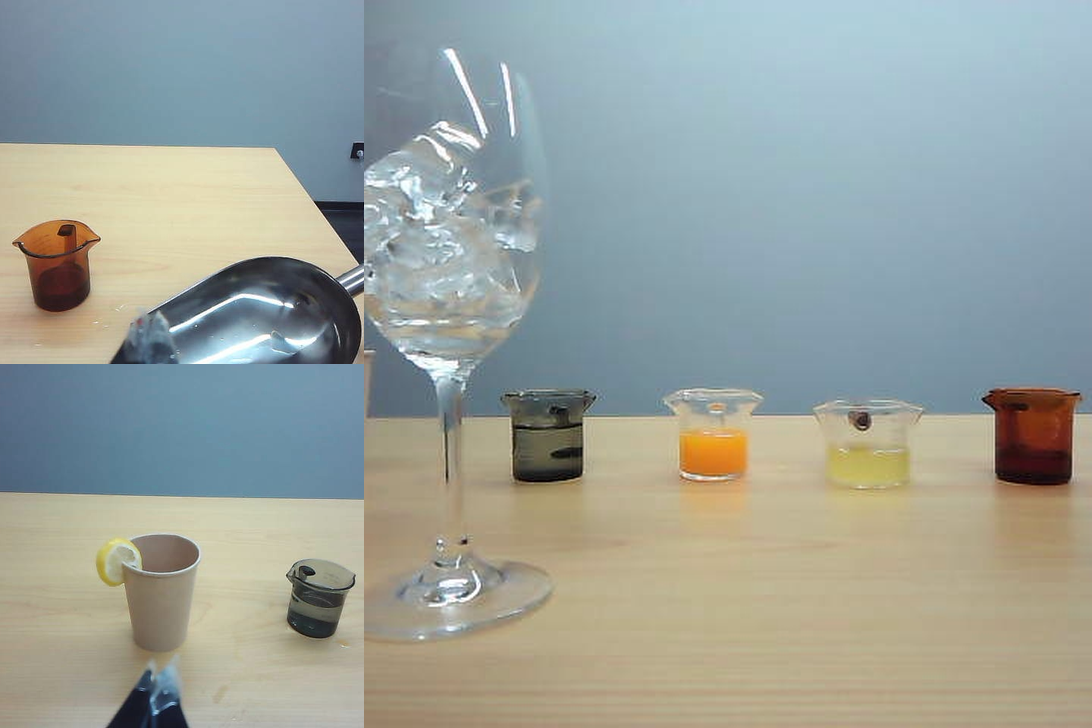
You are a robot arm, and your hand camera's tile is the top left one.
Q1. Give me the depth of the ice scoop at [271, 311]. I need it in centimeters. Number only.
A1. 30

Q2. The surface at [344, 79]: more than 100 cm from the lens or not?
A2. Yes

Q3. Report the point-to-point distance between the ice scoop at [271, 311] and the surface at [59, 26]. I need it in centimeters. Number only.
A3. 164

